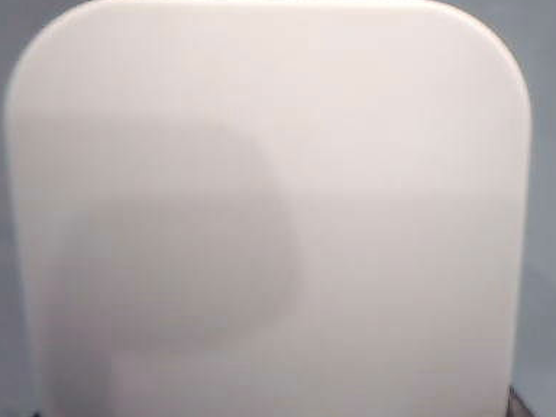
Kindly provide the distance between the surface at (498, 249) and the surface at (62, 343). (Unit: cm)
5.8

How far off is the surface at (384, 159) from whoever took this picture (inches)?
3.3

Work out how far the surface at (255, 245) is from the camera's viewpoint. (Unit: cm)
8.7

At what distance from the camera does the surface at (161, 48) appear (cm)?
8.0

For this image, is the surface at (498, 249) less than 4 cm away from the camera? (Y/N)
N

